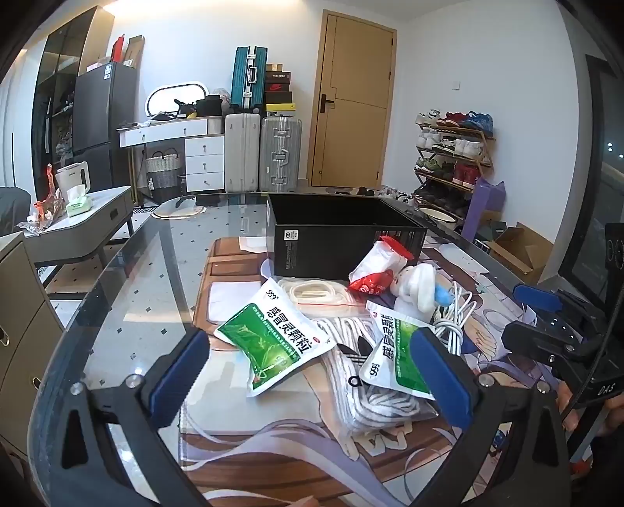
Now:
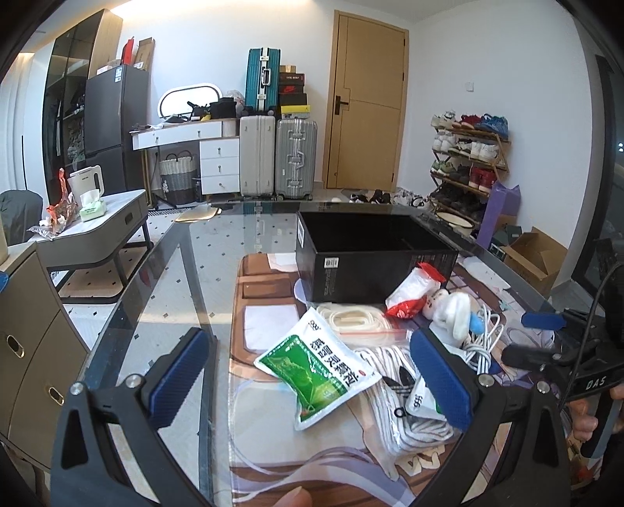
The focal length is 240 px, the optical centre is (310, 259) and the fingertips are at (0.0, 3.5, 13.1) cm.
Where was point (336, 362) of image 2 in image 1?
[291, 329]
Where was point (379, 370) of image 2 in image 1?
[335, 338]
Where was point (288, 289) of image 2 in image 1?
[255, 268]
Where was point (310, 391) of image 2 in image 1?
[262, 357]
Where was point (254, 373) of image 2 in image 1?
[213, 342]
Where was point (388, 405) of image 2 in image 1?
[344, 374]
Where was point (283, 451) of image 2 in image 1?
[234, 419]
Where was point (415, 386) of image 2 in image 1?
[372, 354]
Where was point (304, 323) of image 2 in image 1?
[262, 292]
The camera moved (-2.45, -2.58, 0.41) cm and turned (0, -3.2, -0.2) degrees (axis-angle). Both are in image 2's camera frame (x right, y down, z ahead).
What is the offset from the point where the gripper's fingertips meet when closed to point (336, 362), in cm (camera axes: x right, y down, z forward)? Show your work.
Match in image 1: (291, 329)
Lens distortion: too large to triangulate
Depth by eye: about 16.7 cm
Right of the camera: about 1.9 cm
Down from the camera: about 7.7 cm
From the fingertips = (right, down, depth) - fingertips = (1.9, 7.7, 16.7) - (0.0, 3.5, 13.1) = (1.9, 4.2, 3.6) cm
Between the fingers? no
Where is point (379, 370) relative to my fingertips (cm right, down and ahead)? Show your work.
Match in image 1: (335, 338)
Lens distortion: too large to triangulate
Depth by eye: about 16.2 cm
Right of the camera: about 5.2 cm
Down from the camera: about 8.4 cm
From the fingertips = (right, down, depth) - fingertips = (5.2, 8.4, 16.2) - (0.0, 3.5, 13.1) = (5.2, 4.9, 3.1) cm
Between the fingers? no
